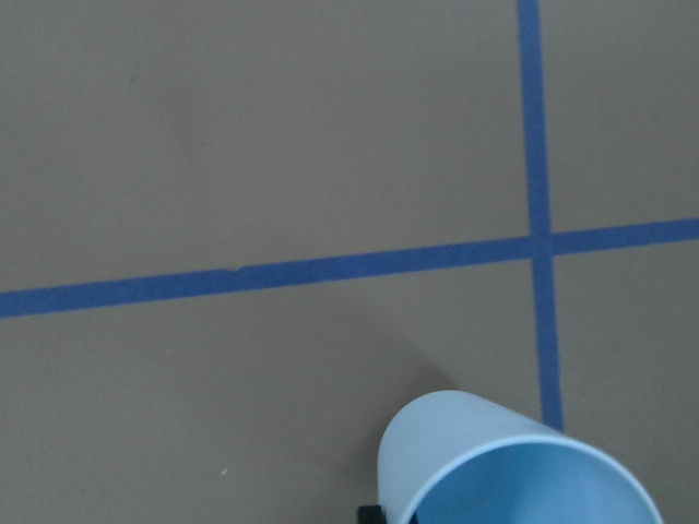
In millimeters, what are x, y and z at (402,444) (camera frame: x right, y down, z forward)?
(21, 70, 197)

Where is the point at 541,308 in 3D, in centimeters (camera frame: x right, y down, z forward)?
(8.6, 2.0, 22.8)

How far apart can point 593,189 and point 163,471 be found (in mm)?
222

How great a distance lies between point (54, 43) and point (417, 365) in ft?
0.639

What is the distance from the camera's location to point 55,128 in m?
0.195

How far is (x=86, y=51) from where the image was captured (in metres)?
0.195

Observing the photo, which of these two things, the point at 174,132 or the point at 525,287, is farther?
the point at 525,287

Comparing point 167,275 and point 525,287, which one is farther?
point 525,287

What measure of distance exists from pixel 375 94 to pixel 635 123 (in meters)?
0.120

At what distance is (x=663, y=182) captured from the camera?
9.19 inches

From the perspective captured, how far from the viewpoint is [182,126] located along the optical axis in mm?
202

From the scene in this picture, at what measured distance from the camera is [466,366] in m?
0.225

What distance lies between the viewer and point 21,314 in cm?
19.7

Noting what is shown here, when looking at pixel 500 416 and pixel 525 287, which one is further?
pixel 525 287

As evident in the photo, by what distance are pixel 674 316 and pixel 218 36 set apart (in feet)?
0.781

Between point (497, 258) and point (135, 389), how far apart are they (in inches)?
6.37

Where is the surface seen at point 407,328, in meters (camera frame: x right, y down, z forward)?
(0.025, 0.028, 0.220)

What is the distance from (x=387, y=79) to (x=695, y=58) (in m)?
0.146

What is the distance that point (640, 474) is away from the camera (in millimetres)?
239

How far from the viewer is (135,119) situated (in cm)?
19.9

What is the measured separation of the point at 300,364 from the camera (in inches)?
8.42
